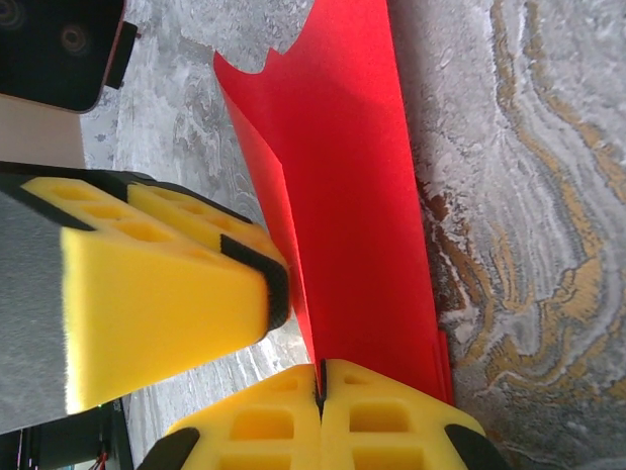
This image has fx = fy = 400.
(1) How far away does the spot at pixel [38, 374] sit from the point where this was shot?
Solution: About 7.6 centimeters.
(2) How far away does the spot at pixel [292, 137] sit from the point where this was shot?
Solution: About 12.6 centimeters.
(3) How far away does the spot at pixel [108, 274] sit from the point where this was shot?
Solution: About 7.4 centimeters.
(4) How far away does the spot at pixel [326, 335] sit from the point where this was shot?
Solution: About 10.1 centimeters.
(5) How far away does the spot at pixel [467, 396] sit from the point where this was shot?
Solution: About 7.7 centimeters.
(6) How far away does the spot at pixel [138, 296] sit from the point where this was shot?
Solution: About 7.6 centimeters.
